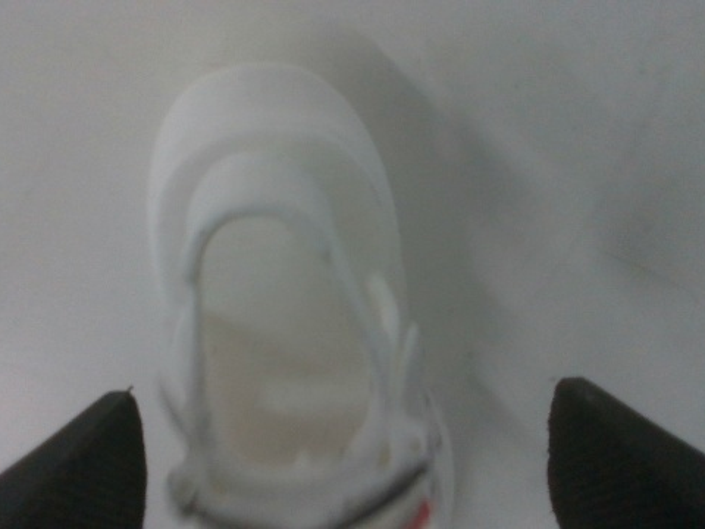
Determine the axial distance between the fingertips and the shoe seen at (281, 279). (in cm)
3.4 centimeters.
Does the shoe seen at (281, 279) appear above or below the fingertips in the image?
Above.
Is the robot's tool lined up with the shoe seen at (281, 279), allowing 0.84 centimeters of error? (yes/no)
No.
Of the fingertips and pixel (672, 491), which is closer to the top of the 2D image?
The fingertips.
